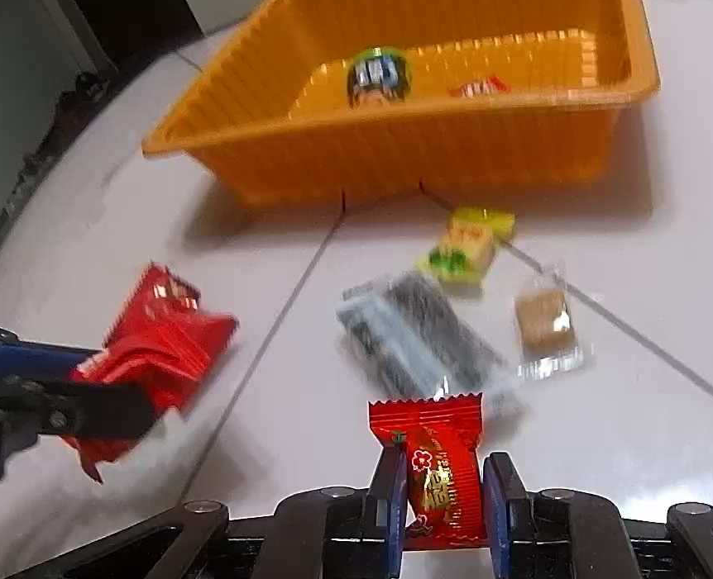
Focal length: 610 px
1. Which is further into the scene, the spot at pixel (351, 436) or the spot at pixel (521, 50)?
the spot at pixel (521, 50)
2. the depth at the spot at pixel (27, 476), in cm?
about 30.8 centimeters
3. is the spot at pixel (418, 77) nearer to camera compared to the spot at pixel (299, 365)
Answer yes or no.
no
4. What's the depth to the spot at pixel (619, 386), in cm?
about 22.3 centimeters
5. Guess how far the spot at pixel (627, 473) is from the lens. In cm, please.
about 20.0 centimeters
